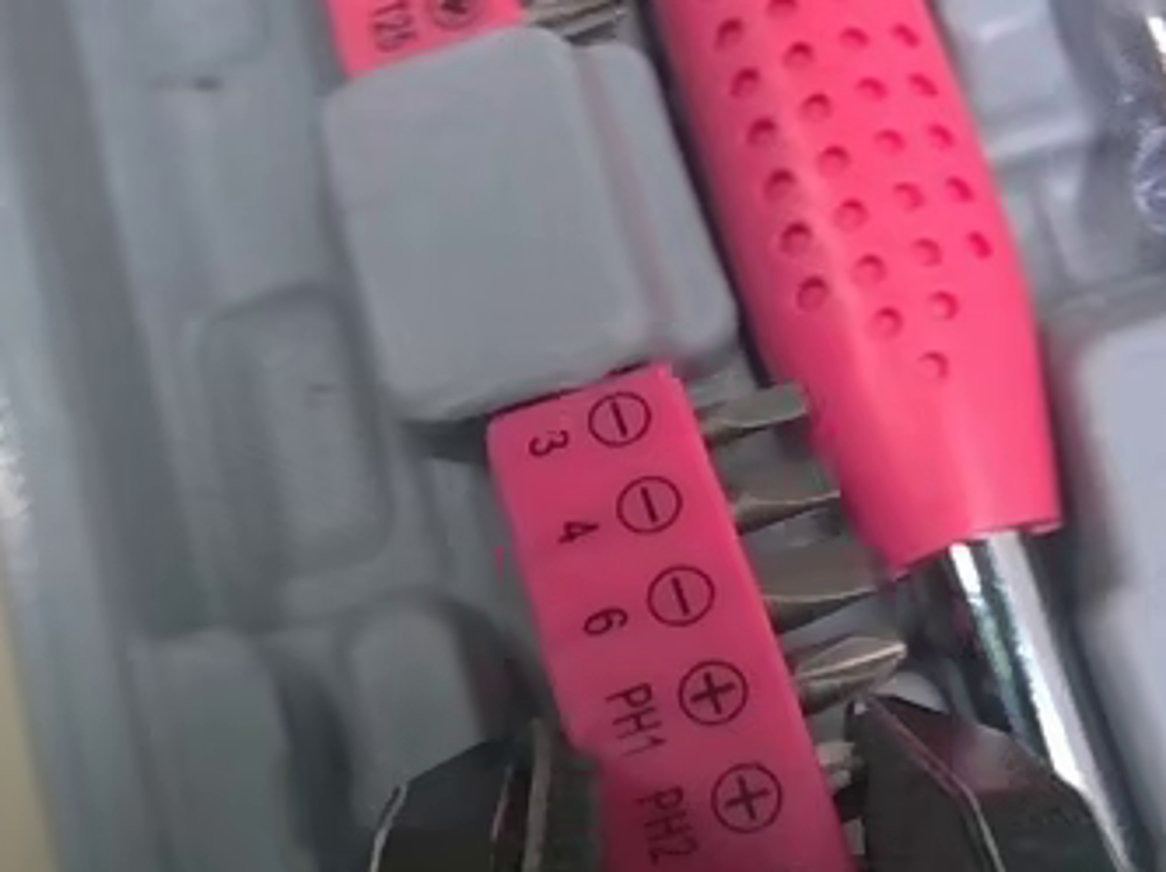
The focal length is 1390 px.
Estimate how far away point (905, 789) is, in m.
0.09
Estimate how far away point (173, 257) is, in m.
0.12
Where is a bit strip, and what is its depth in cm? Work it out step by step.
Pixel: (635, 569)
Endpoints: (567, 732), (785, 666)
Apparent size = sqrt((785 - 567)^2 + (732 - 666)^2) = 228 px
Real size ≈ 1.6 cm
Distance from the camera = focal length * real size / apparent size = 1390 * 1.6 / 228 = 9.8 cm
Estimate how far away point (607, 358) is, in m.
0.11
